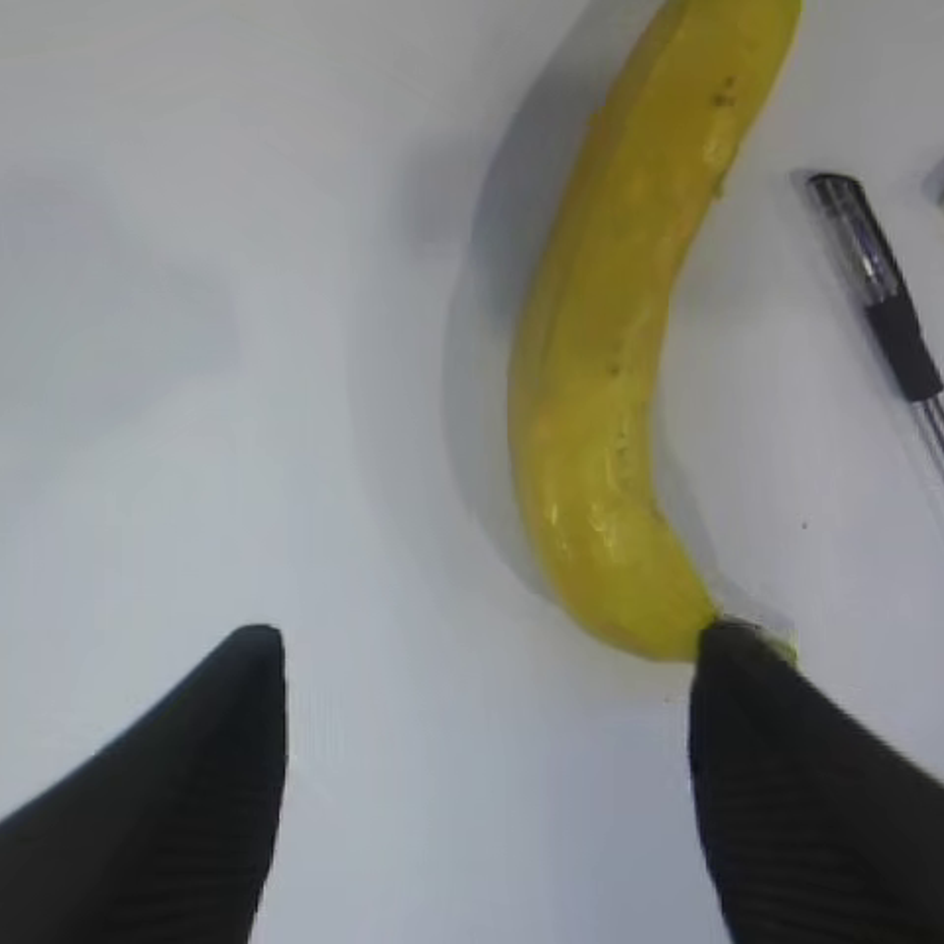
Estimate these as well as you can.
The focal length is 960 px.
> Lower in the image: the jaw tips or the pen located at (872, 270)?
the jaw tips
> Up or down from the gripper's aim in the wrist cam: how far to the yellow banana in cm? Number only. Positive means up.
6.8
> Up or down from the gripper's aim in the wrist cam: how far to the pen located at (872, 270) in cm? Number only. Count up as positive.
2.1
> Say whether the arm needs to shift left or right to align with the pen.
right
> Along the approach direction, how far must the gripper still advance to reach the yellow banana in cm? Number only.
14.2
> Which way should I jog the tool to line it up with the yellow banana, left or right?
right
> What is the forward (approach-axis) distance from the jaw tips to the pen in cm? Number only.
16.3
